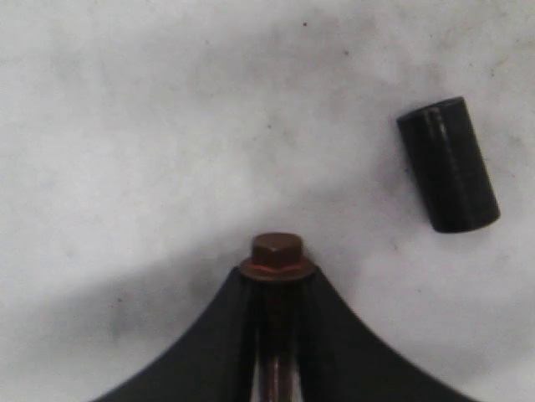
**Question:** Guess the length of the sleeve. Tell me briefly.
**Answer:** Around 3.2 cm long.

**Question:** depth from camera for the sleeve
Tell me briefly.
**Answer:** 9.9 cm.

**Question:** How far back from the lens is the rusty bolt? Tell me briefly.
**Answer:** Its depth is about 10.7 cm.

